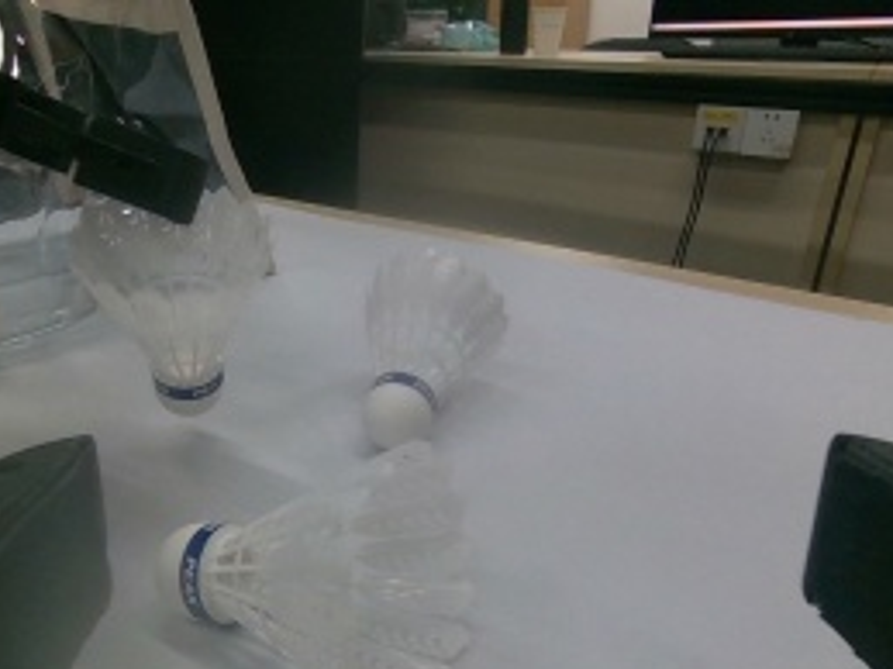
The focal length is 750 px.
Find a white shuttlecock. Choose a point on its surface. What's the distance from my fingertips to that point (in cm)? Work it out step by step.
Where the fingertips would meet: pixel (448, 456), depth ≈ 11.2 cm
White shuttlecock: pixel (432, 308), depth ≈ 29.3 cm
Ahead = object depth - fingertip depth = 29.3 - 11.2 = 18.1 cm
Right of the fingertips ≈ 0.8 cm
Down from the fingertips ≈ -4.7 cm
Total distance = sqrt(ahead^2 + right^2 + down^2) = sqrt(18.1^2 + 0.8^2 + (-4.7)^2) = 18.7 cm
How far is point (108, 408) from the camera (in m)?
0.314
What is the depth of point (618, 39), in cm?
162.6
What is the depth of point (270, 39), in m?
1.221
